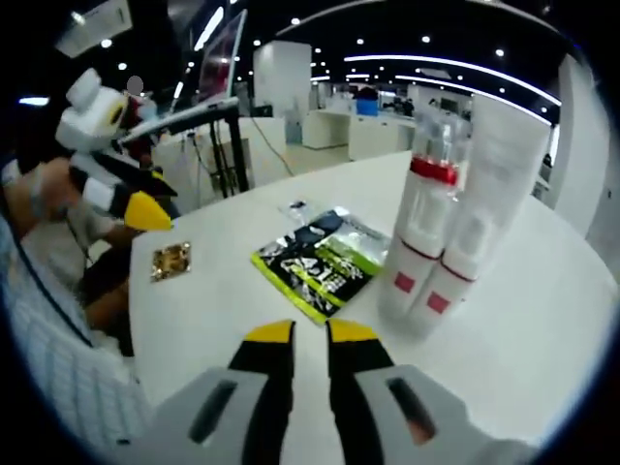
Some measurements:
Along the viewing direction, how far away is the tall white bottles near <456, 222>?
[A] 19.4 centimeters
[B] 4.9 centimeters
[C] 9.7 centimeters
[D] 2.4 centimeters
[C]
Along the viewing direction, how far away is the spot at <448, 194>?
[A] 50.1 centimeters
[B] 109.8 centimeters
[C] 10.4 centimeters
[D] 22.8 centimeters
[C]
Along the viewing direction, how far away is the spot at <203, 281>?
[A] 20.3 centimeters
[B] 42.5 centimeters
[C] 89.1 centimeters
[A]
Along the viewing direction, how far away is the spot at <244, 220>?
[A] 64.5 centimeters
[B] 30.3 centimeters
[B]
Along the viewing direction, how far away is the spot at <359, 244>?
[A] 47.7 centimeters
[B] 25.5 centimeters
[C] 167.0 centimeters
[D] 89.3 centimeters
[B]
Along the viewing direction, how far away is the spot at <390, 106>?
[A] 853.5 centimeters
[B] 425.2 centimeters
[B]
